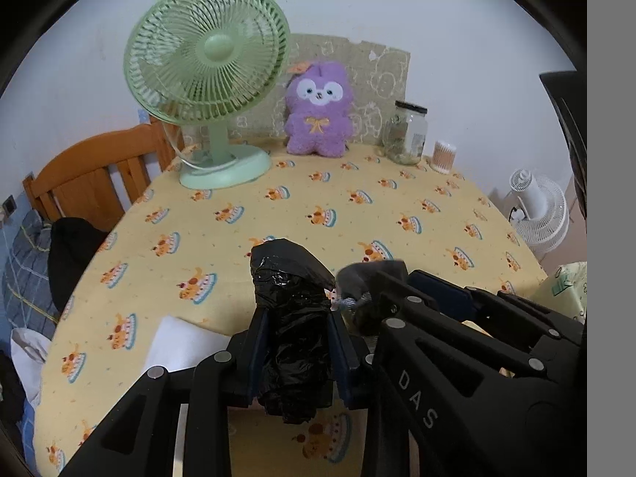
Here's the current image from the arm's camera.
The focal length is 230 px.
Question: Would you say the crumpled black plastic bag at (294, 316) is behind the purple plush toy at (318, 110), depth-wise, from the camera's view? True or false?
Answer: false

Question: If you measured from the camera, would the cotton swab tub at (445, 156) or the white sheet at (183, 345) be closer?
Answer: the white sheet

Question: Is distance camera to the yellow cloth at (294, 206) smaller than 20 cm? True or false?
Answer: false

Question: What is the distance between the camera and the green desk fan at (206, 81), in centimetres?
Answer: roughly 18.4 cm

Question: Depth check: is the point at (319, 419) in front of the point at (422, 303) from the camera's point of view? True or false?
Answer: false

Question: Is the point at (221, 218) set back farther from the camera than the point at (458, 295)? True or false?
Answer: true

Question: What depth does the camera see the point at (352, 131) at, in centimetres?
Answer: roughly 40.1 cm

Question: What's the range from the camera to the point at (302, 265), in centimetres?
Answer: roughly 12.9 cm

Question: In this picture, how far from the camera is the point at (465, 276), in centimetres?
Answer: roughly 20.3 cm

